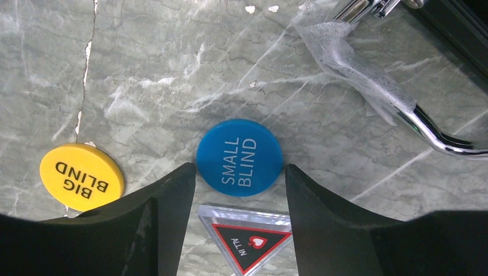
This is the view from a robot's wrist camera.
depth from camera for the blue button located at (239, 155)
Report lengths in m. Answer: 0.144 metres
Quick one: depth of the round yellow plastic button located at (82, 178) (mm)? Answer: 155 millimetres
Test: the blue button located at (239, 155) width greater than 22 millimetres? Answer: yes
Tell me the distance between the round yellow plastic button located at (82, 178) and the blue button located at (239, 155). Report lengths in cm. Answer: 10.1 centimetres
